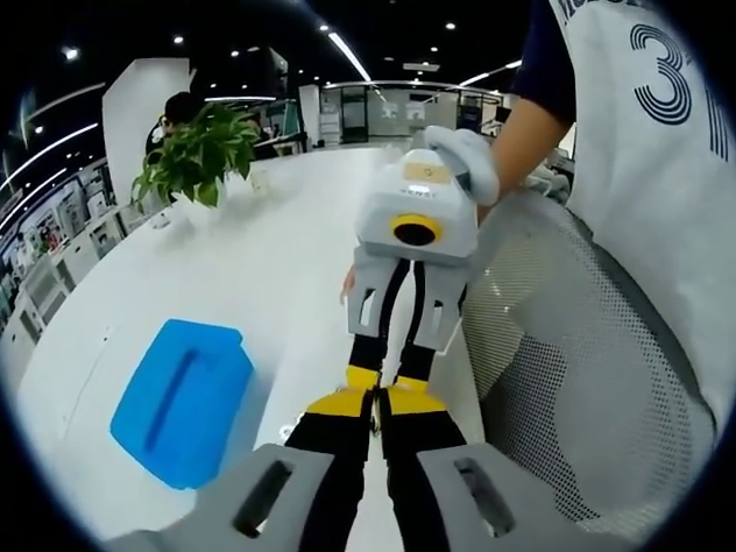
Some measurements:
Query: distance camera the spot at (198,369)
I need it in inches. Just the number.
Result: 8.8
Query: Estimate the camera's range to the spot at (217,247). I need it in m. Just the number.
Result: 0.471
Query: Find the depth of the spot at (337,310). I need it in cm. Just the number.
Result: 30.7
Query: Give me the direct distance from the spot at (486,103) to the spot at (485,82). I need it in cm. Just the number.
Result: 60.4
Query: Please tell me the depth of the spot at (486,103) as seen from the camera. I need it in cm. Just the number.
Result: 453.5
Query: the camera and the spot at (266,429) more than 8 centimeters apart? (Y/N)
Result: Y
